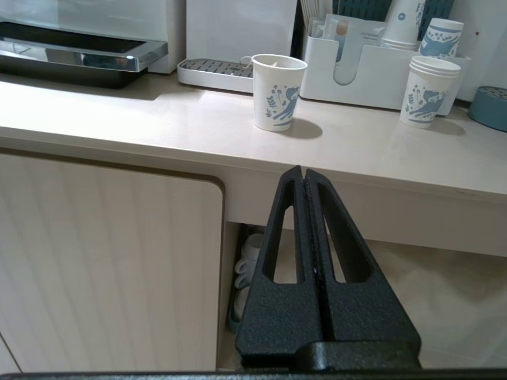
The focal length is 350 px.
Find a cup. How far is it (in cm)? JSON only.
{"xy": [434, 73], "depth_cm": 51.7}
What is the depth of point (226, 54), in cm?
65.0
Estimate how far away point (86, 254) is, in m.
0.504
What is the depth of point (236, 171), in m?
0.423
